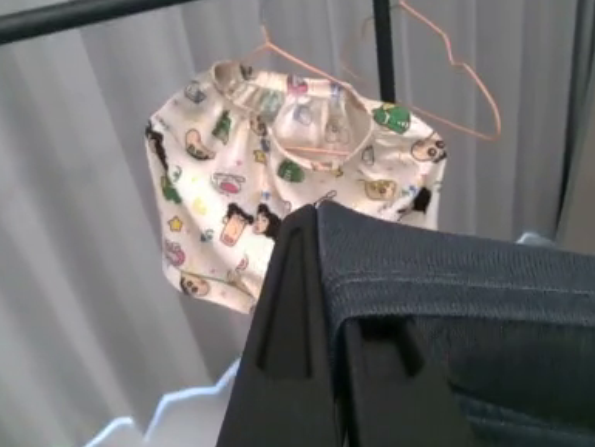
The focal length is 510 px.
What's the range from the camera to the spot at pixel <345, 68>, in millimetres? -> About 1325 mm
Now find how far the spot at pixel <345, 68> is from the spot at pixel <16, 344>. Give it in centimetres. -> About 108 cm
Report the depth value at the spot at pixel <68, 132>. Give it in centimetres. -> About 108 cm
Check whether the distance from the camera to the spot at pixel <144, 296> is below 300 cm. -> Yep
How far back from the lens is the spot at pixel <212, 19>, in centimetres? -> About 112 cm
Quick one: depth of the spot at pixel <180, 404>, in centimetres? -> About 146 cm
